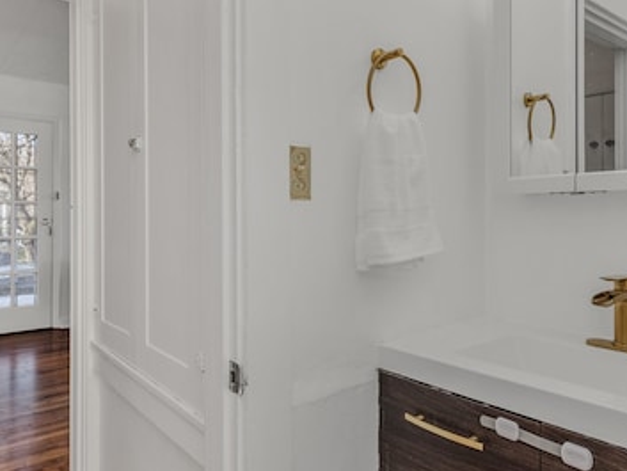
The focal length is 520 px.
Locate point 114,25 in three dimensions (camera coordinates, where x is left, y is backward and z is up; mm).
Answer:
(630, -1594, 664)

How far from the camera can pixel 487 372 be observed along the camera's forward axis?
1043mm

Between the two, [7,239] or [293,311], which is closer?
[293,311]

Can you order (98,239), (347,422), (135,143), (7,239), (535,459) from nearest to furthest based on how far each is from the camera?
(535,459) → (347,422) → (135,143) → (98,239) → (7,239)

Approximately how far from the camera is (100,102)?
1.72m

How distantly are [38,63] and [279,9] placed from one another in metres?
3.94

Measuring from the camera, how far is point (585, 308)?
1373 mm

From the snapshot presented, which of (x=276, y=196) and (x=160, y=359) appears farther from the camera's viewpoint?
(x=160, y=359)

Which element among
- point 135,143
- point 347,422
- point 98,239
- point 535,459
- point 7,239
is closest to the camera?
point 535,459

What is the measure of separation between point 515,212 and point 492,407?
661mm

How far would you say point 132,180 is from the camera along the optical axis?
4.92 feet

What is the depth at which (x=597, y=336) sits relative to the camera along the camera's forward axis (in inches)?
52.8

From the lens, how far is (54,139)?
16.0ft

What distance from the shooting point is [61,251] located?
4918 millimetres

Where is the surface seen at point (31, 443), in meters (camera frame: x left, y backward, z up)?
(1.42, -2.64, -1.04)

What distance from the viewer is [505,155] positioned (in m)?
1.43

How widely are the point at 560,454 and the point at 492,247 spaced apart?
72 centimetres

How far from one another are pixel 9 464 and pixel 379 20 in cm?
252

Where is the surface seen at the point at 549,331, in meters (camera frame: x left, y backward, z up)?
(-0.63, -1.42, -0.25)

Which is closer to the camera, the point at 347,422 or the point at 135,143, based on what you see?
the point at 347,422

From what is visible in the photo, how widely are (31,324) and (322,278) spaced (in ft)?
15.1

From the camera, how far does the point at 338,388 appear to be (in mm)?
1193

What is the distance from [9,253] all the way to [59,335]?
872 millimetres
